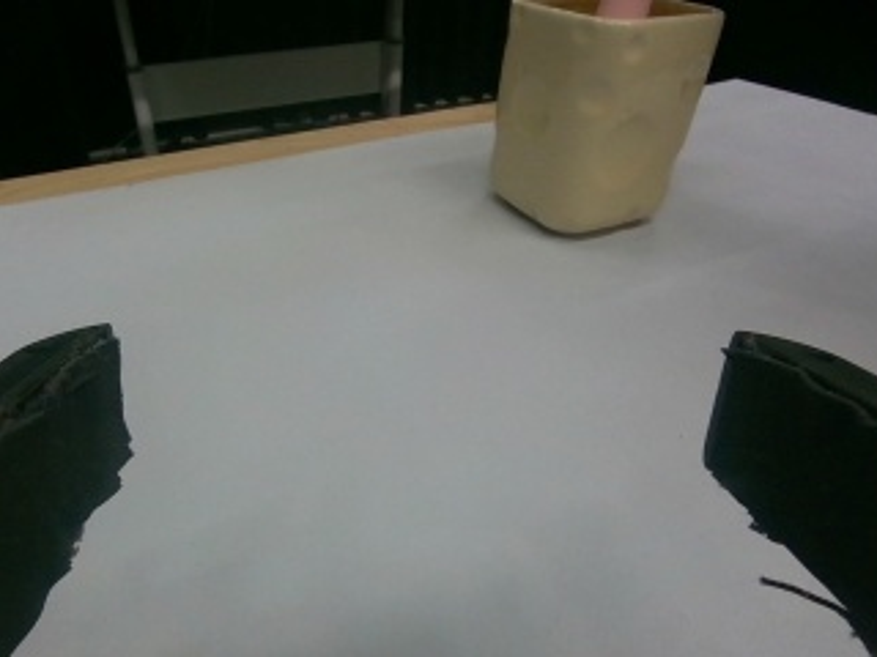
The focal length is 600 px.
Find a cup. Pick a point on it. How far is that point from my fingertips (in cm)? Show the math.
Where the fingertips would meet: at (409, 368), depth ≈ 11.4 cm
Cup: at (604, 75), depth ≈ 27.5 cm
Ahead = object depth - fingertip depth = 27.5 - 11.4 = 16.1 cm
Right of the fingertips ≈ 10.4 cm
Down from the fingertips ≈ -12.6 cm
Total distance = √(ahead² + right² + down²) = √(16.1² + 10.4² + (-12.6)²) = 22.9 cm
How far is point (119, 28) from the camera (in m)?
1.451
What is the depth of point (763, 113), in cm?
51.3
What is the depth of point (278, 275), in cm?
29.9
